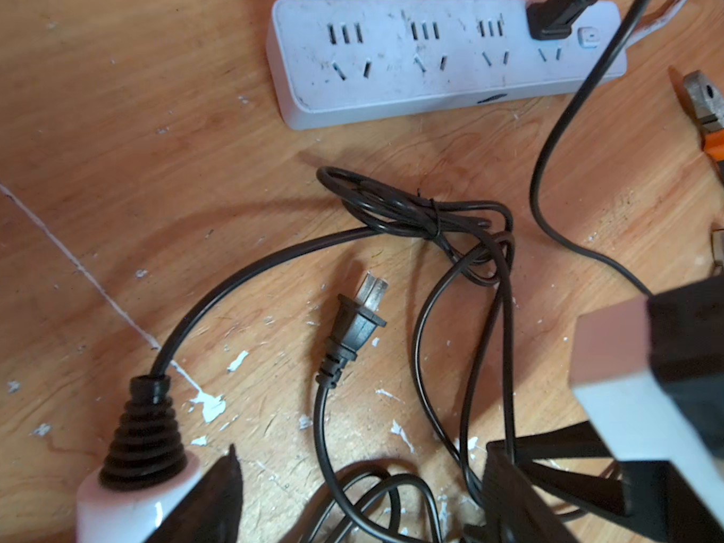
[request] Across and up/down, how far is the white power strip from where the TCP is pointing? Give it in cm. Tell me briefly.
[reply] The offset is 0 cm to the right and 9 cm up.
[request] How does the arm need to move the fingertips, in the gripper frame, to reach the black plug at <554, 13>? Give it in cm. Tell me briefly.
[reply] Move 10 cm to the right, 12 cm up and 16 cm forward.
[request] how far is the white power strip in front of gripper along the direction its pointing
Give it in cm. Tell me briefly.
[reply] Close to 12 cm.
